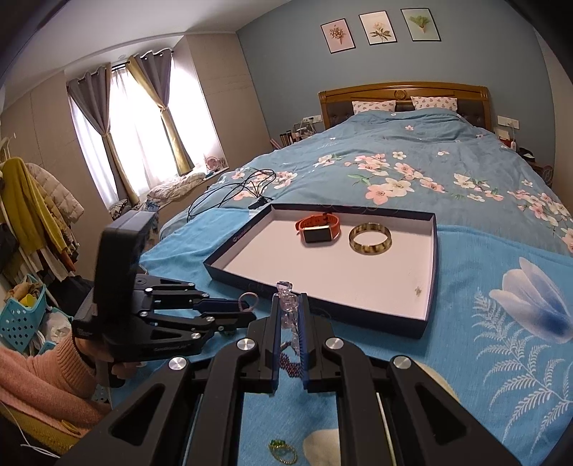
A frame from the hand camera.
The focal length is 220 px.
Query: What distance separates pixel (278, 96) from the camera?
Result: 234 centimeters
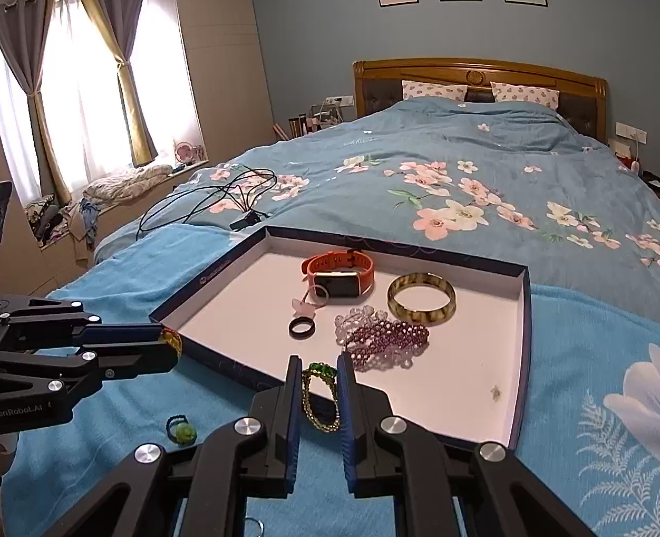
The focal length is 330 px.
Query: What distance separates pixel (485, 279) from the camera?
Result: 28 centimeters
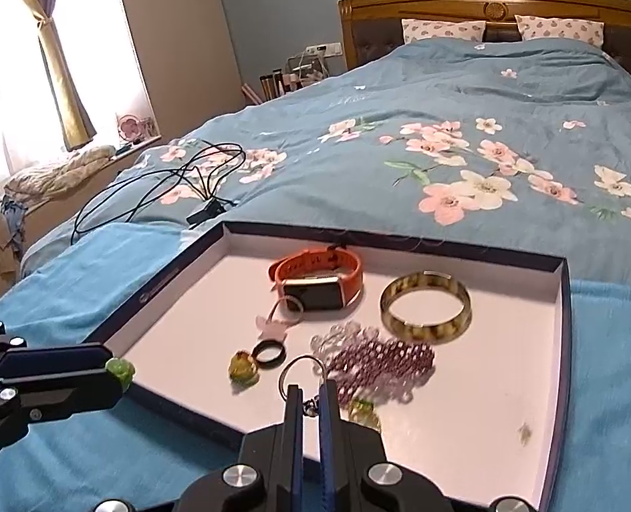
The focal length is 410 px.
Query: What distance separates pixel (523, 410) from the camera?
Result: 19 centimeters
